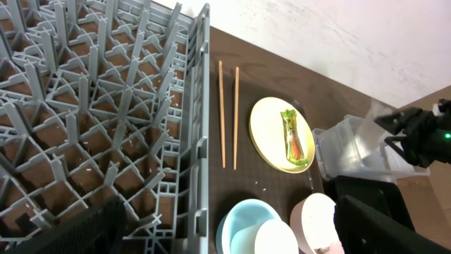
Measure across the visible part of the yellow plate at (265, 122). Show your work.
Real size ~ 18.4 cm
Edges: (262, 98), (299, 172)
Size in pixels = sqrt((299 - 262)**2 + (172 - 98)**2) = 83 px
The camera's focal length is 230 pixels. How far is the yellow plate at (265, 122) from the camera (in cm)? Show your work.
Distance = focal length * real size / size in pixels = 230 * 18.4 / 83 = 51.0 cm
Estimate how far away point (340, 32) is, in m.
0.620
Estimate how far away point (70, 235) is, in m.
0.068
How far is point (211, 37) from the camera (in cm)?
56.5
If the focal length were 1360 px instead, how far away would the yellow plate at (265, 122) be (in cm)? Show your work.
Distance = focal length * real size / size in pixels = 1360 * 18.4 / 83 = 301.5 cm
